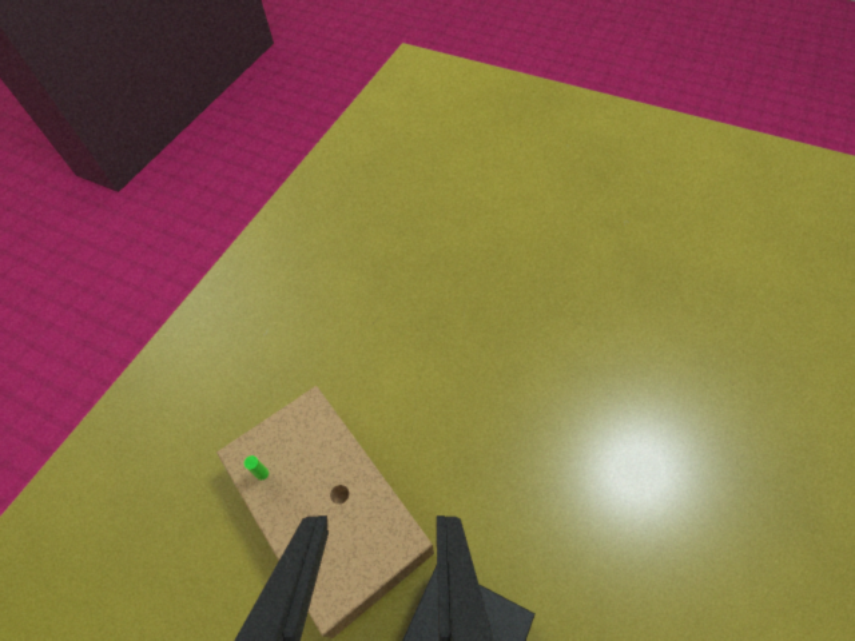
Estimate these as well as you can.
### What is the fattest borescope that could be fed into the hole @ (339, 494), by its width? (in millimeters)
7

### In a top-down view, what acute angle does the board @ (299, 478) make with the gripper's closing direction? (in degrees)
52

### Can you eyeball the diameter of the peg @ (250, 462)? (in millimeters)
5

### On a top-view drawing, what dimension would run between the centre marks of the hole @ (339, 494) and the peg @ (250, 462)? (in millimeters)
31

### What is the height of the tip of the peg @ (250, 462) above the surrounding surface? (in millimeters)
14

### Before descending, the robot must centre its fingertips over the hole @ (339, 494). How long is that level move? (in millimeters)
37

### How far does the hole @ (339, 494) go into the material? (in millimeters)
9

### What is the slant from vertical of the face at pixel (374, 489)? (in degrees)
90

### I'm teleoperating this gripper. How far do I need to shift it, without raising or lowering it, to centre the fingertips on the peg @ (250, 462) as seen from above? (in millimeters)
66

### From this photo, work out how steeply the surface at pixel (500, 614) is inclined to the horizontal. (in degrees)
0

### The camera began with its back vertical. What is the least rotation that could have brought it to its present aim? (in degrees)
58

